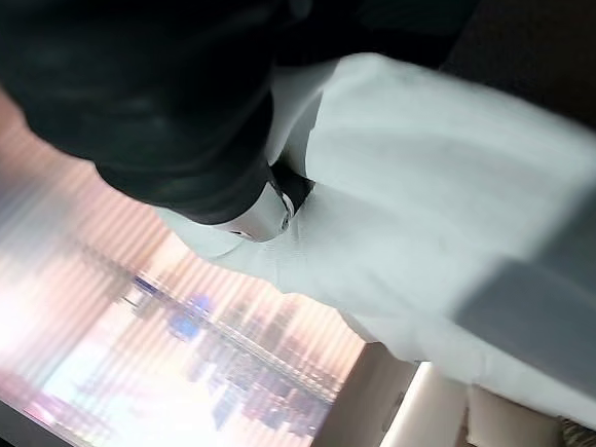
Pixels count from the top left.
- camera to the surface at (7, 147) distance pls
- 1.406 metres.
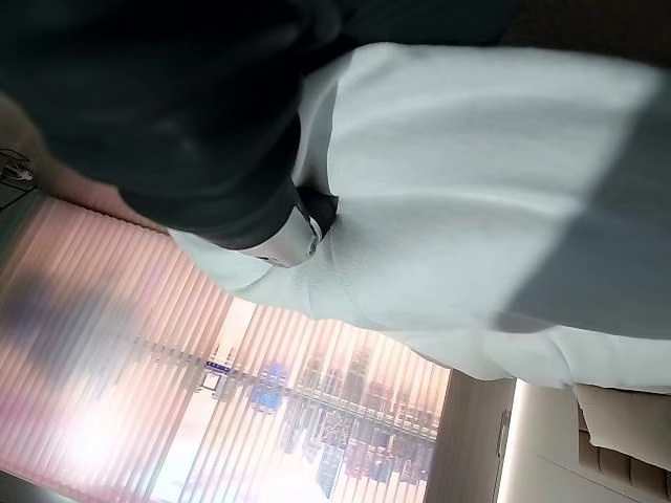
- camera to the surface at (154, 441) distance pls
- 1.454 metres.
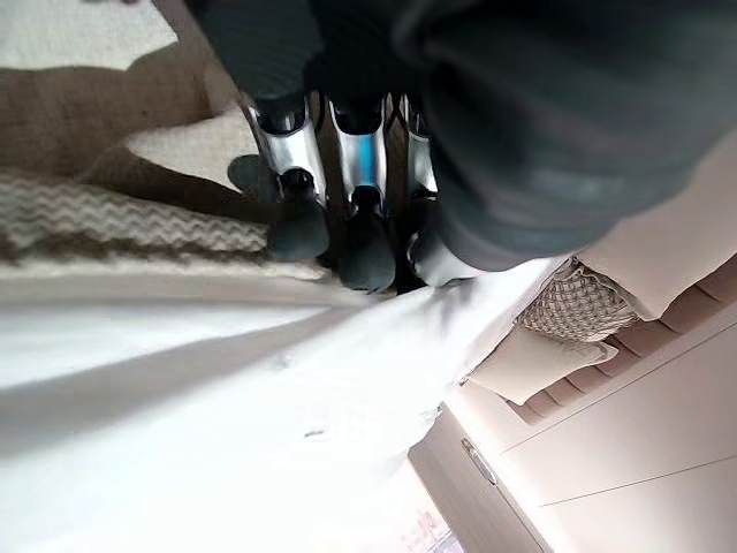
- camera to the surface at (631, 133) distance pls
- 0.069 metres.
